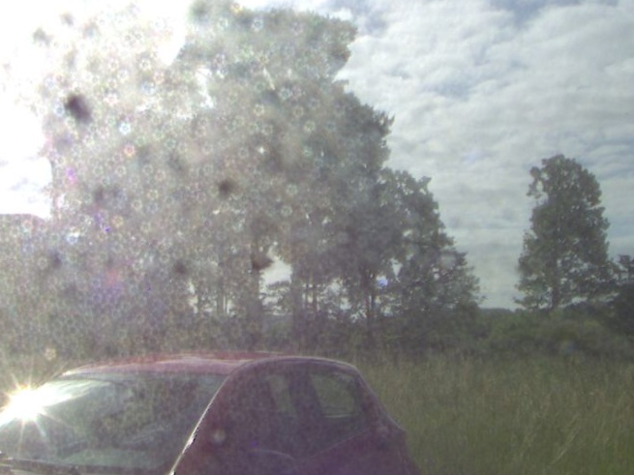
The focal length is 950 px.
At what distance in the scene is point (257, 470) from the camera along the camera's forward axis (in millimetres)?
4053

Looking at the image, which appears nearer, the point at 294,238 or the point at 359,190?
the point at 359,190

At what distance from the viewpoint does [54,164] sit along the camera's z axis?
58398 mm

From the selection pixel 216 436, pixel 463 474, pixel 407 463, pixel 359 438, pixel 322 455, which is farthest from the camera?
pixel 463 474

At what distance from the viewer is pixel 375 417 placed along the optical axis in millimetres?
5743

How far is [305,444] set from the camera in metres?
4.83

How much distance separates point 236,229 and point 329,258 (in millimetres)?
13856

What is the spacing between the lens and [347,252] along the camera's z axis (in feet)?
162

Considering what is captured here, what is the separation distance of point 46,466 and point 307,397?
5.11ft

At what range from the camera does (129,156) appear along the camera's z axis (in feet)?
151

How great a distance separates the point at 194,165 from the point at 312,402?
4763 centimetres

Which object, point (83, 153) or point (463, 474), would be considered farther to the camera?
point (83, 153)

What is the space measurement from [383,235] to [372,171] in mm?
3675

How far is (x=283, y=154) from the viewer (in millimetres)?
59223

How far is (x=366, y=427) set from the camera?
5.46 meters

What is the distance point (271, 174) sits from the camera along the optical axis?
56.0 metres

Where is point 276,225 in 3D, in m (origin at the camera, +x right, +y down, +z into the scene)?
(-2.62, -0.64, 58.86)

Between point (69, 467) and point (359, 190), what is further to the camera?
point (359, 190)

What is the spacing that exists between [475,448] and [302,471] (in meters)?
5.02

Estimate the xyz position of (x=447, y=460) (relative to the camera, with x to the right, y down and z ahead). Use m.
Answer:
(1.13, 1.89, 8.43)

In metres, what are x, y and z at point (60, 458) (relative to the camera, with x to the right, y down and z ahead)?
(-1.25, 1.02, 4.42)

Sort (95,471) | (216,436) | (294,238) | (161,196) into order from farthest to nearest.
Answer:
1. (161,196)
2. (294,238)
3. (216,436)
4. (95,471)

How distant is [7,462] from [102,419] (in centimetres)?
149
